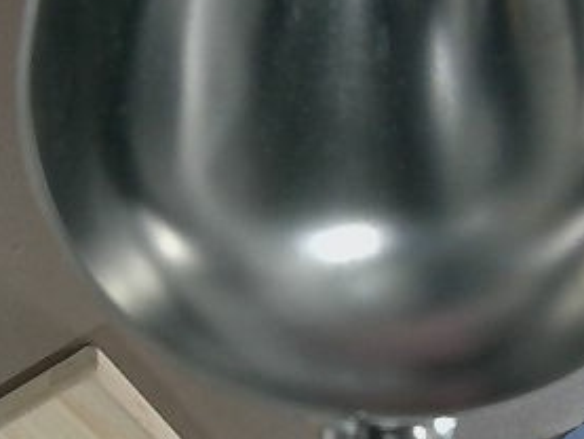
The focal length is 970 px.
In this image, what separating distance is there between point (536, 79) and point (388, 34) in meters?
0.018

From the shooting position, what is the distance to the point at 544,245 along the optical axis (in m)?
0.108

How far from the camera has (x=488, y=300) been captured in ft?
0.346

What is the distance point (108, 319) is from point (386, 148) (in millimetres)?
288

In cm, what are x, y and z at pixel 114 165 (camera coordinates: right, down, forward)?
(-2.0, -0.6, 11.0)

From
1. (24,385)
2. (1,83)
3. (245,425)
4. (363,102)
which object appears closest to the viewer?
(363,102)

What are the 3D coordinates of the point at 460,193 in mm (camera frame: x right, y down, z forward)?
(18, -3, 103)

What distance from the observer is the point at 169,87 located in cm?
10.5

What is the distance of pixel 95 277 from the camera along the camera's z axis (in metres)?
0.119

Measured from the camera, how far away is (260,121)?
101 millimetres

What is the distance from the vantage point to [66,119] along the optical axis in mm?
114

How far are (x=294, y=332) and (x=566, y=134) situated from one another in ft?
0.121

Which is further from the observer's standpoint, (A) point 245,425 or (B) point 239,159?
(A) point 245,425

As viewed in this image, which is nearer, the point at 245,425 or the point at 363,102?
the point at 363,102

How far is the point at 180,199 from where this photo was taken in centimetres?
10.6

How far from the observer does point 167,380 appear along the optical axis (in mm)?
394

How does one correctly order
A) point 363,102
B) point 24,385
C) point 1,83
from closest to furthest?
point 363,102 < point 1,83 < point 24,385

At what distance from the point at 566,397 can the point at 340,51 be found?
0.379 meters

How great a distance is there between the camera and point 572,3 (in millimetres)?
109

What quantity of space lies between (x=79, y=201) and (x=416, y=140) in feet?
0.133

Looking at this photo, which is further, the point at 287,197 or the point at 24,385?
the point at 24,385

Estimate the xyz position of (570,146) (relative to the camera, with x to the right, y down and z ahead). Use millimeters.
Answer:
(31, -8, 109)
